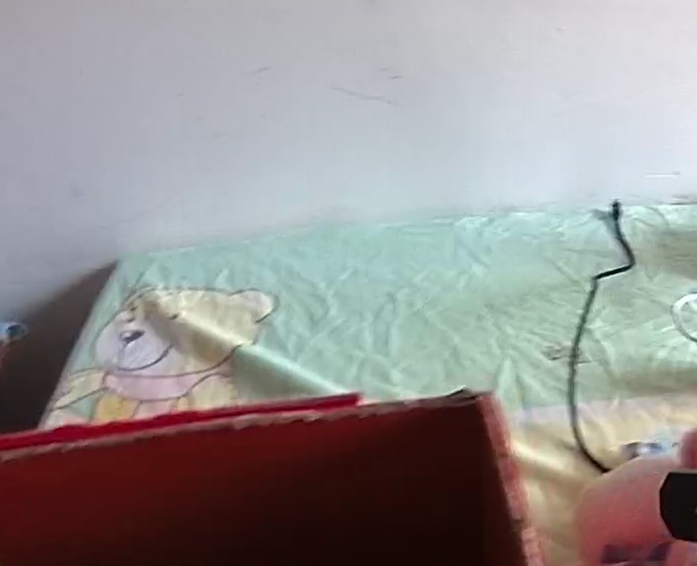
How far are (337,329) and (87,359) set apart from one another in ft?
0.667

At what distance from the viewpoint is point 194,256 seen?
690 millimetres

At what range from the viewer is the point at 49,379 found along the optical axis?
0.771m

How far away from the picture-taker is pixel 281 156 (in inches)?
26.36

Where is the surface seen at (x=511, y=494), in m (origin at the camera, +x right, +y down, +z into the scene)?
(0.057, 0.071, 0.243)

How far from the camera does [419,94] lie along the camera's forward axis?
25.28 inches

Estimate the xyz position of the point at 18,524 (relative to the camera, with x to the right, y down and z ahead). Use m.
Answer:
(-0.157, 0.111, 0.311)

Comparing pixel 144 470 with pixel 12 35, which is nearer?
pixel 144 470

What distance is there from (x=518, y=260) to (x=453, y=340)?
12.6 cm

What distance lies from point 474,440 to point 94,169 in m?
0.505

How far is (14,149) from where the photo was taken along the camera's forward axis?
651mm

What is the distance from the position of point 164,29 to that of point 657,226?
1.560 feet

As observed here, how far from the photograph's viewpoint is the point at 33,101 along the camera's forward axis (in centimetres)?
62.8

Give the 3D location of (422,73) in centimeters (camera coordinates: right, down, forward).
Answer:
(6.6, -18.5, 63.2)

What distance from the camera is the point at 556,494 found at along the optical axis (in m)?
0.404

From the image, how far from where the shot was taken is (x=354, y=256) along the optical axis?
65.5cm

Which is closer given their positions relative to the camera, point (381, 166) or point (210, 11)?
point (210, 11)

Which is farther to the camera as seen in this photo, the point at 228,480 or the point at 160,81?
the point at 160,81

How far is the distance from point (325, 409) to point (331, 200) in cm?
42.0

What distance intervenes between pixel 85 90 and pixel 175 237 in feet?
0.561

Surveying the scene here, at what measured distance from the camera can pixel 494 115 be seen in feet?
2.138
